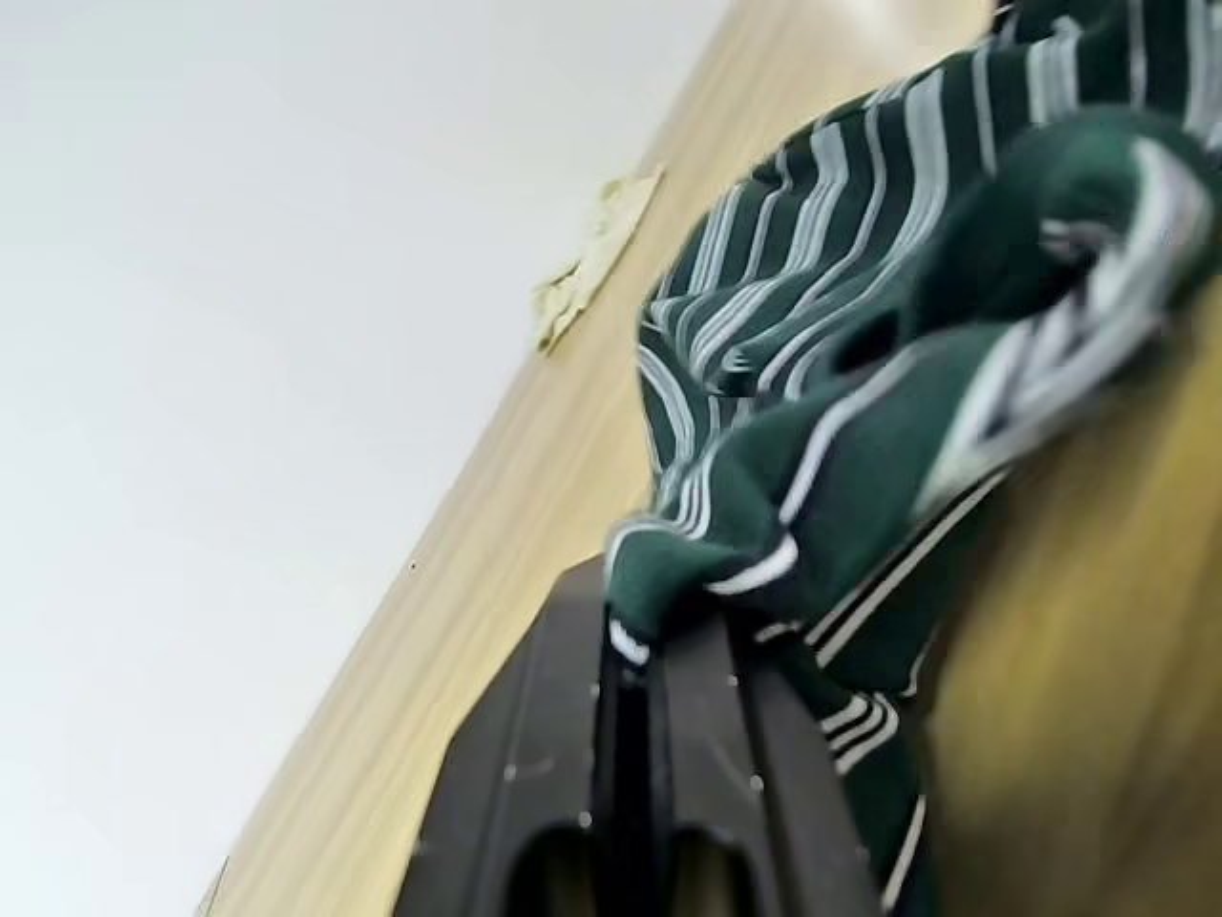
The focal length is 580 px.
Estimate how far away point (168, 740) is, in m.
0.585
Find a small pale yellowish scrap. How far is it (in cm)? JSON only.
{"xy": [594, 251], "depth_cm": 56.6}
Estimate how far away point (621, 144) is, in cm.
67.0
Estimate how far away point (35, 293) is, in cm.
49.4
